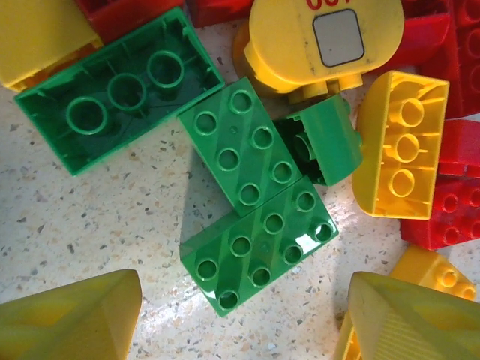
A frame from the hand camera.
Prompt: Does the yellow lego brick near <402, 109> measure under 2 cm across?
Response: no

Prompt: To end up at the yellow lego brick near <402, 109>, should the green lego near <145, 78> be nudged left or right?
Response: right

Prompt: Is the green lego near <145, 78> to the right of the green brick near <230, 129> or to the left of it, in the image?
Response: left

